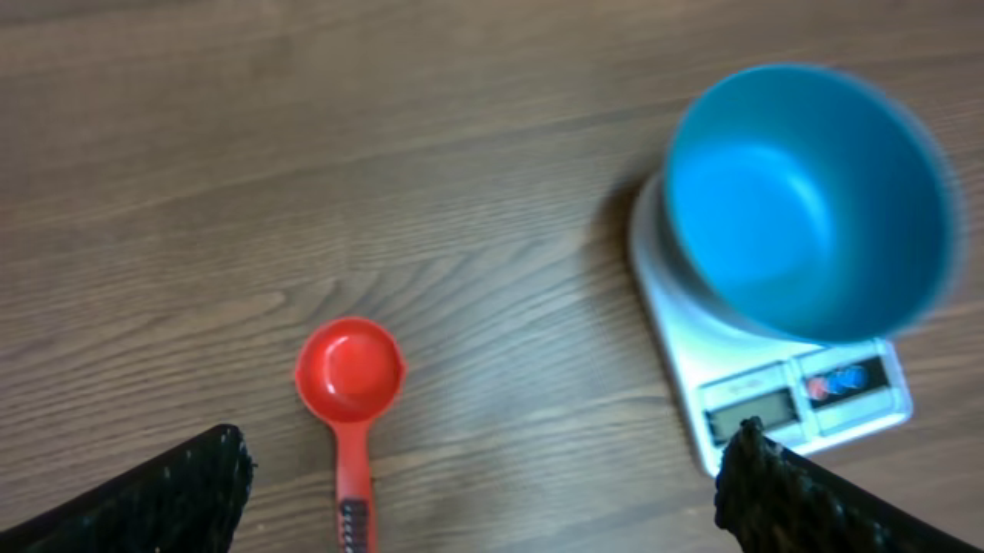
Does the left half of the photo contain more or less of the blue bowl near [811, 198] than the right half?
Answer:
less
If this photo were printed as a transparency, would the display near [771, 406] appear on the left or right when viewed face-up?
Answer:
right
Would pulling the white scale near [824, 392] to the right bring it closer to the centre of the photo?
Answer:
no
